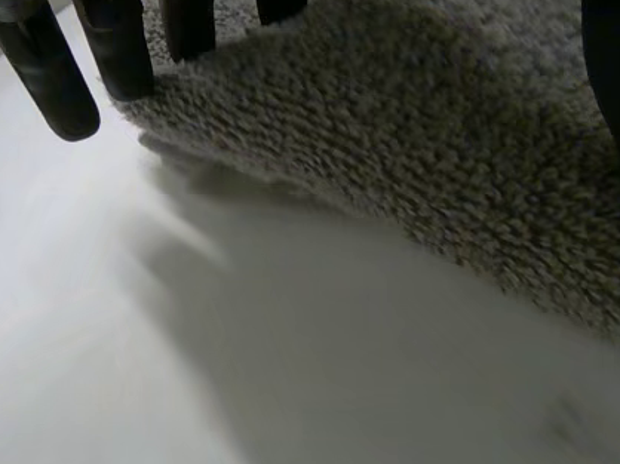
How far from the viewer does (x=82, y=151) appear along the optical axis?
11.49 inches

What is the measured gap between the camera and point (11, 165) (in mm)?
324

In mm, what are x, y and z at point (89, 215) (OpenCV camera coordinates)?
(-92, -7, 242)

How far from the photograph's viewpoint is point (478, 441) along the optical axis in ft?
0.39

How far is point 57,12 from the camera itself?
63.0cm

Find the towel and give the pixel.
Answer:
(453,148)

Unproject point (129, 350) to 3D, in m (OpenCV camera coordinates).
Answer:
(-0.054, 0.035, 0.171)

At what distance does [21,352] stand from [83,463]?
0.205 feet

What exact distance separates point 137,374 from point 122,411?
0.039ft

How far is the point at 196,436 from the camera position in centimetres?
14.1

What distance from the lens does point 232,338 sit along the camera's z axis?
16.0cm

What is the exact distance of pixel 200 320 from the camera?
0.17 metres

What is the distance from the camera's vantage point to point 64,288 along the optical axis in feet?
0.69

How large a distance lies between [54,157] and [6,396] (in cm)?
16.0

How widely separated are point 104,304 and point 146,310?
19 mm
